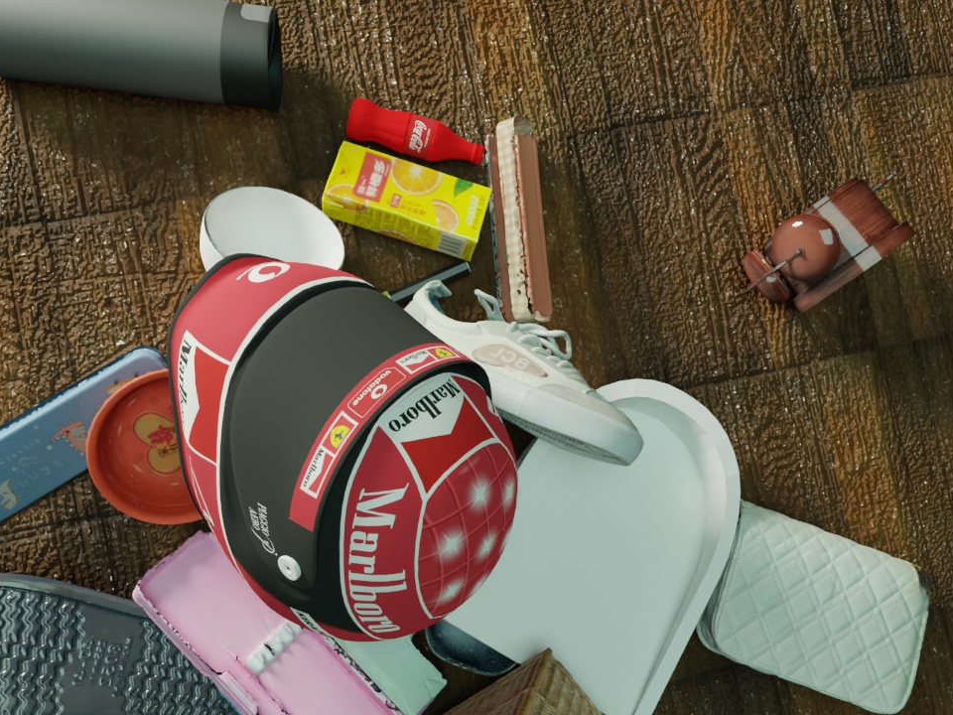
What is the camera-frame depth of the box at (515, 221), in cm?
81.0
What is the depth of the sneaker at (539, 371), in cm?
73.0
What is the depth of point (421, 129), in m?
0.778
